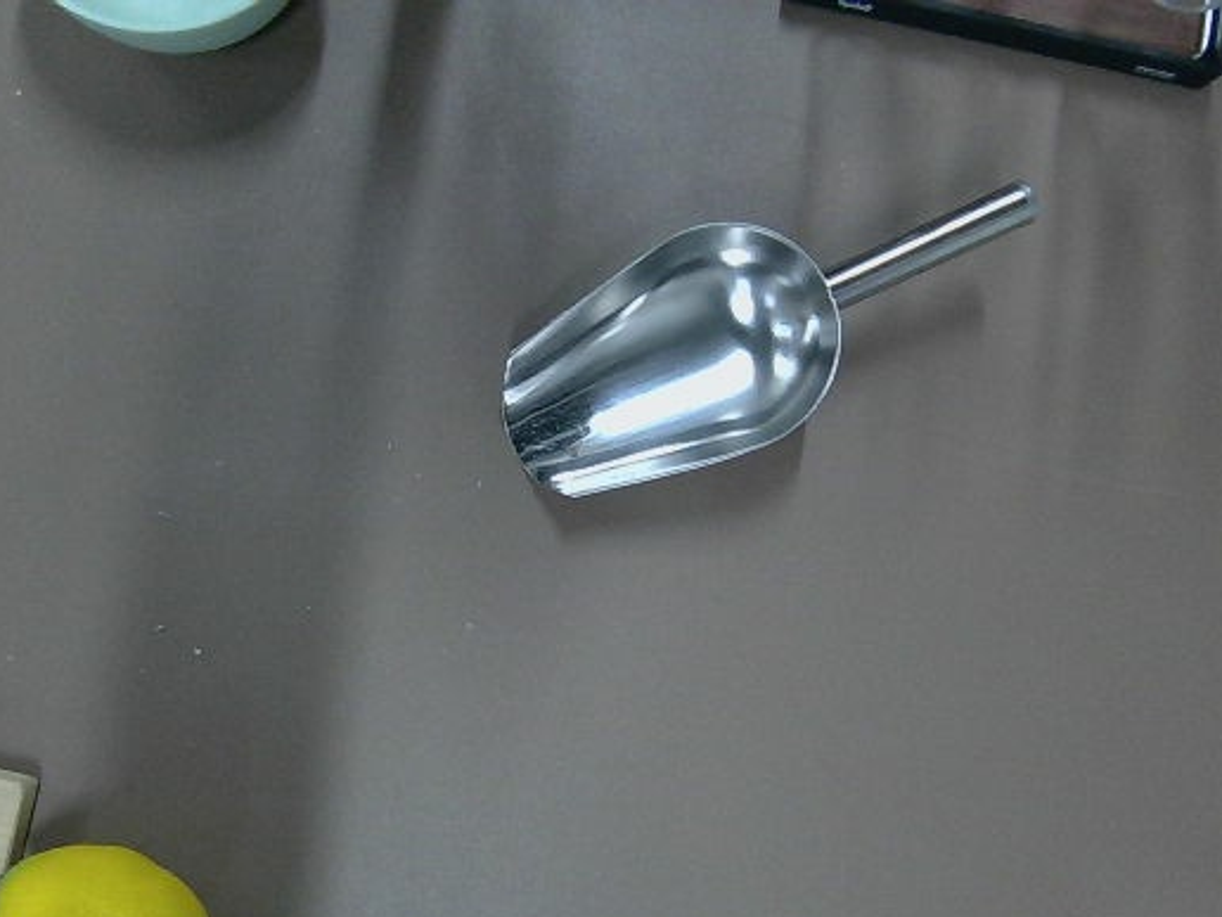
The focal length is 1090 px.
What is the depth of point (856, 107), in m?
0.52
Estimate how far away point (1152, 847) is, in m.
0.51
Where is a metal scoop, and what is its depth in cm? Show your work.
Location: (702, 354)
Endpoints: (709, 226), (823, 397)
Apparent span = √((823 − 709)² + (397 − 226)²) = 206 px
Actual span ≈ 8.8 cm
Depth = focal length × actual span ÷ apparent span = 1090 × 8.8 ÷ 206 = 46.6 cm
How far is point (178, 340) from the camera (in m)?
0.49
